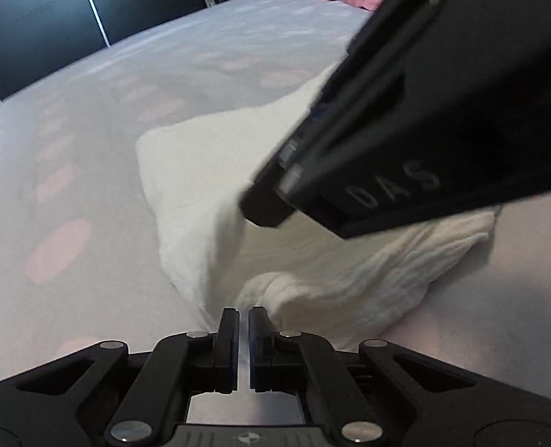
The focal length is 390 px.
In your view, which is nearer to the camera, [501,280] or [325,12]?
[501,280]

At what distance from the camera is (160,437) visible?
5.8 cm

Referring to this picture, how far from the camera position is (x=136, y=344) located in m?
0.210

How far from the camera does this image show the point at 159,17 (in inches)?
82.83

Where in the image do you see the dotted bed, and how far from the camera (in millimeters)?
(9, 199), 422 millimeters

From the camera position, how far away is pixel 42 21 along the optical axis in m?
1.780

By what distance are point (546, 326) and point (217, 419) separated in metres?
0.172

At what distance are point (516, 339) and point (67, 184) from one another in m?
0.448

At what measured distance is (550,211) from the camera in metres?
0.218

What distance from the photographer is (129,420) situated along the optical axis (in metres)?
0.060

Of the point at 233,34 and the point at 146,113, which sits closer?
the point at 146,113

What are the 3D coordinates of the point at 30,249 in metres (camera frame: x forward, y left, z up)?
(0.317, 0.231, -0.025)

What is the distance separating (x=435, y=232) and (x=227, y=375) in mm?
136

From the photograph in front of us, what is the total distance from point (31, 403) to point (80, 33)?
247.0cm

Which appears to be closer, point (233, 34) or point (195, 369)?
point (195, 369)

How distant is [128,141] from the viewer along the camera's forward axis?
0.456 m

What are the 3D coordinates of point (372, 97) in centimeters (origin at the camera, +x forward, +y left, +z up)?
(7.4, -2.0, 2.5)

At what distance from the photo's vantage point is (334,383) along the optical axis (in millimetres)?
77
